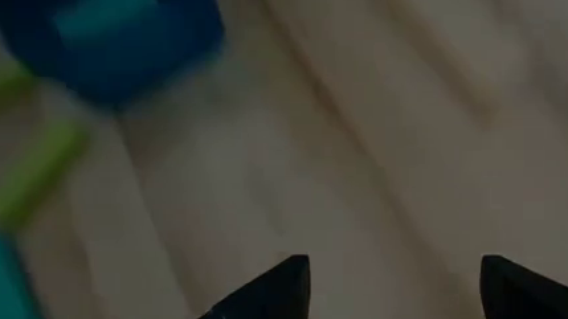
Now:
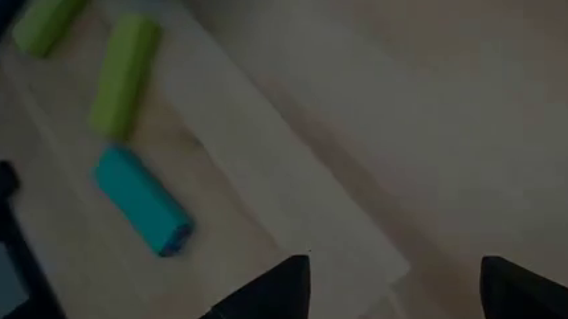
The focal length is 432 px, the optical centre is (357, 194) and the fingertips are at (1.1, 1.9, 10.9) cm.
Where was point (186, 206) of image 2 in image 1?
[45, 306]
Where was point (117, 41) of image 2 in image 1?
[43, 140]
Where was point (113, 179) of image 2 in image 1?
out of view
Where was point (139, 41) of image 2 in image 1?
[67, 145]
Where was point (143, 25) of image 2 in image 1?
[76, 133]
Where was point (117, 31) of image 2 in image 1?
[49, 127]
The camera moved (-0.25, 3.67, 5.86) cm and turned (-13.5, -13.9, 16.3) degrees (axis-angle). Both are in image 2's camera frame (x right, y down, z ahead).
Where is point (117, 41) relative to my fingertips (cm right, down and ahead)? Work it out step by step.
In image 1: (43, 140)
Lens distortion: small
Without the rotation = (43, 140) rotated by (13.5, 13.9, -16.3) degrees = (158, 117)
Shift in y = 117 - 41 = 76 px
Pixels from centre = 117 - 194 = -77 px
Depth = (focal length × move down - pixels from centre × move ahead) / shift = (432 × 3.67 - (-77) × 5.86) / 76 = (1585.44 - (-451.22)) / 76 = 2036.66 / 76 = 26.8 cm
Right of the camera ≈ -15.1 cm
Down from the camera ≈ -9.6 cm
Offset = (right, down, depth) - fingertips = (-15.1, -9.6, 26.8) - (1.1, 1.9, 10.9) = (-16.2, -11.5, 15.9) cm
Is that point where the fingertips would close? no
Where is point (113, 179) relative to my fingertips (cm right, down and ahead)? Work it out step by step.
In image 1: out of view, so can't triangulate
Depth ≈ 25.1 cm
Right of the camera = (x - centre x) × depth / focal length = (113 - 357) × 25.1 / 432 = -14.2 cm
Down from the camera = (y - centre y) × depth / focal length = (179 - 194) × 25.1 / 432 = -0.9 cm
Offset = (right, down, depth) - fingertips = (-14.2, -0.9, 25.1) - (1.1, 1.9, 10.9) = (-15.3, -2.8, 14.2) cm
Is that point where the fingertips would close? no
